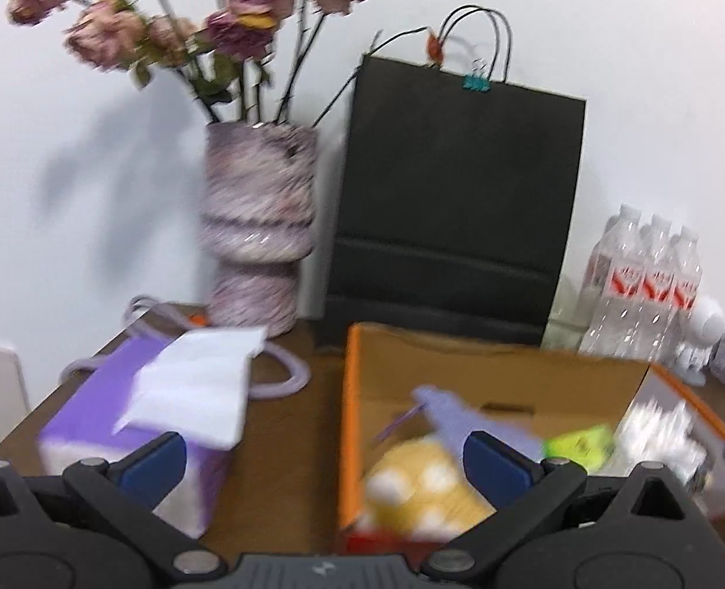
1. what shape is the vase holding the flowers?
it's roughly cylindrical, with a pinched-in waist towards the bottom.
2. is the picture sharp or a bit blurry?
a bit blurry
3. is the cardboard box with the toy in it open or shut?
open at the top
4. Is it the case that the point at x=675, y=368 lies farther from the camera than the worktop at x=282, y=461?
Yes
